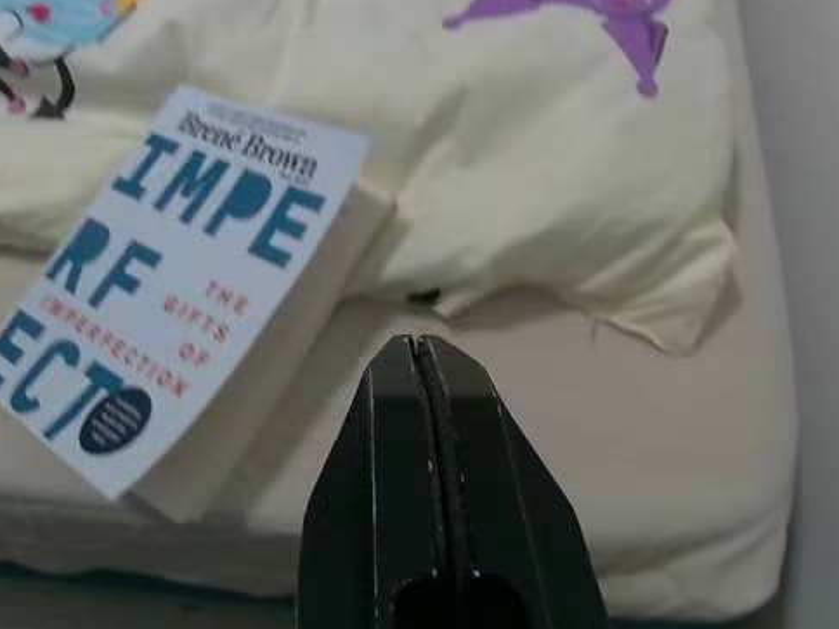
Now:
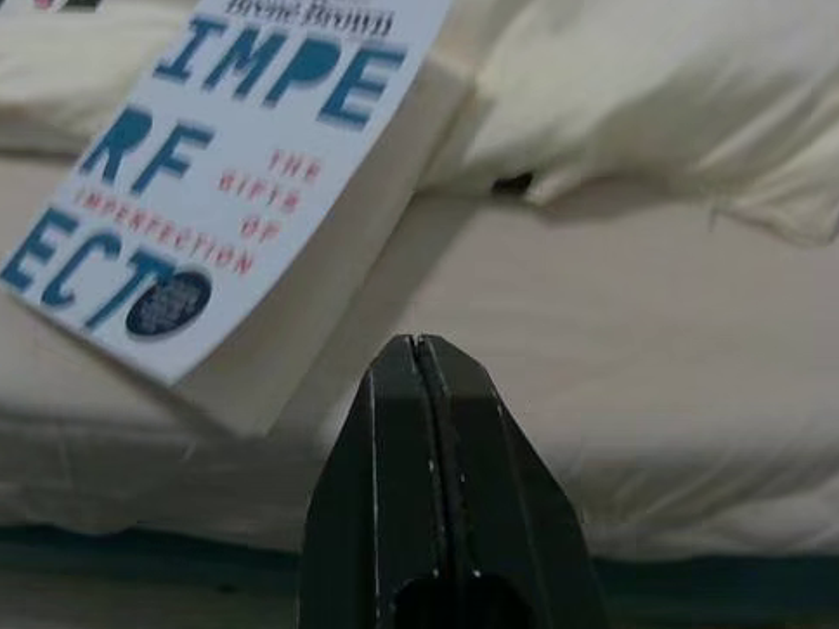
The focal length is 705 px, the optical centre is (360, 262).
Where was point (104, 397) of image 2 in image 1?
[63, 480]
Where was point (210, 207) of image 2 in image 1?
[155, 329]
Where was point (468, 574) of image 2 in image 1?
on the gripper
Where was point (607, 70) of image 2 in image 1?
[503, 209]
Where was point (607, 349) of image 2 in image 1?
hidden
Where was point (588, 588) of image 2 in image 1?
on the gripper
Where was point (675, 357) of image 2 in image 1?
[549, 456]
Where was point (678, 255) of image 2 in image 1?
[560, 364]
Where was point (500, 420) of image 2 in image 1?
on the gripper
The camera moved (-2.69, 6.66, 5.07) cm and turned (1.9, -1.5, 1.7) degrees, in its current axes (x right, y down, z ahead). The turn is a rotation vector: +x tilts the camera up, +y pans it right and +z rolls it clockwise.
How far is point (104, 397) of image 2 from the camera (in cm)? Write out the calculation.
In image 1: (63, 480)
Lens distortion: small
Corrected for the turn = (63, 480) rotated by (-1.9, 1.5, -1.7) degrees = (88, 512)
Shift in y = 512 - 397 = 115 px
Pixels from centre = 512 - 262 = 250 px
Depth = (focal length * move down - pixels from centre * move ahead) / shift = (705 * 6.66 - 250 * 5.07) / 115 = (4695.3 - 1267.5) / 115 = 3427.8 / 115 = 29.8 cm
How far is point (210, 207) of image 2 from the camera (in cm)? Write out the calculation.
In image 1: (155, 329)
Lens distortion: small
Corrected for the turn = (155, 329) rotated by (-1.9, 1.5, -1.7) degrees = (177, 358)
Shift in y = 358 - 207 = 151 px
Pixels from centre = 358 - 262 = 96 px
Depth = (focal length * move down - pixels from centre * move ahead) / shift = (705 * 6.66 - 96 * 5.07) / 151 = (4695.3 - 486.72) / 151 = 4208.58 / 151 = 27.9 cm
